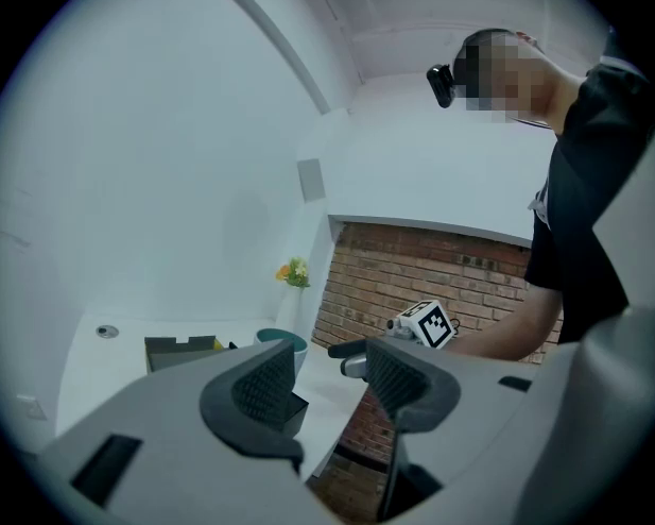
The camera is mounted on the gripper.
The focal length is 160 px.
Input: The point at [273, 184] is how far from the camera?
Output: I'd estimate 70.1 cm.
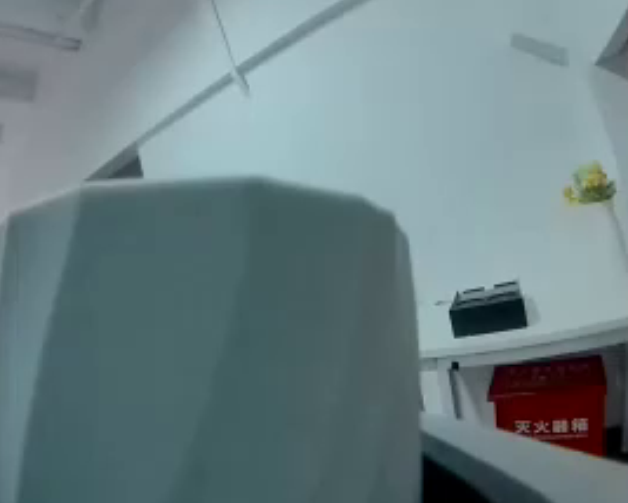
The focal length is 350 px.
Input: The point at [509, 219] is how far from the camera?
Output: I'd estimate 137.3 cm.
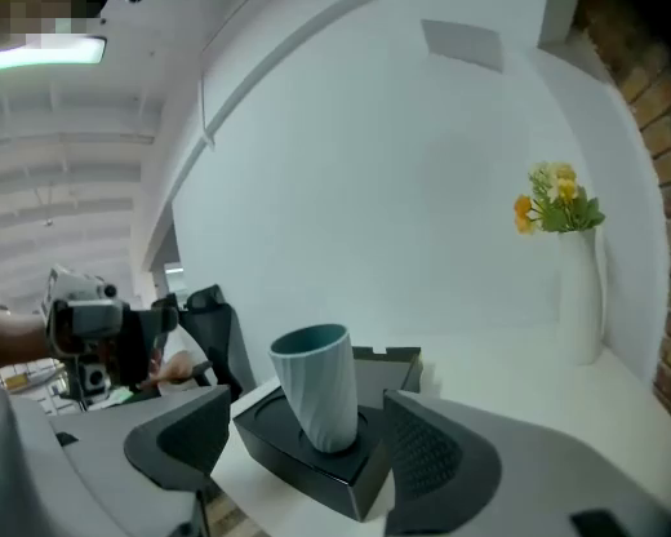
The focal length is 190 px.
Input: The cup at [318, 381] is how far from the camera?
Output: I'd estimate 13.7 cm.
